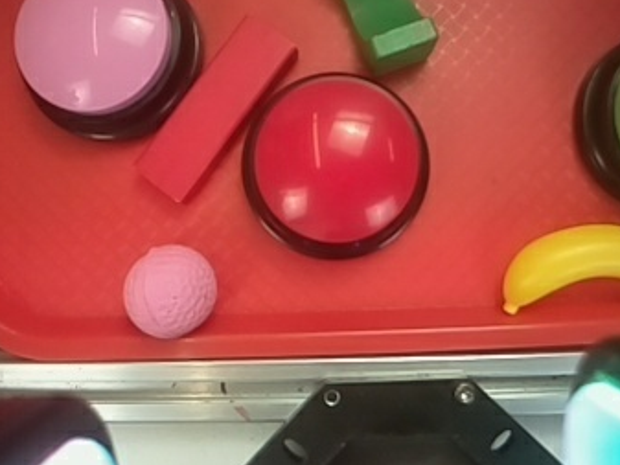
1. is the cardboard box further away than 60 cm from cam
I'd need a view that shows the cardboard box, and this one doesn't.
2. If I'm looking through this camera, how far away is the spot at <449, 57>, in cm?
~31.0 cm
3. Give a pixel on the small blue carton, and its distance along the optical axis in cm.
The camera can't see the small blue carton from here.
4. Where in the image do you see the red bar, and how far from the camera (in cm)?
<218, 109>, 30.5 cm
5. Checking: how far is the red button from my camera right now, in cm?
~28.2 cm
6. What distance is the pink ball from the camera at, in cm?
~28.7 cm
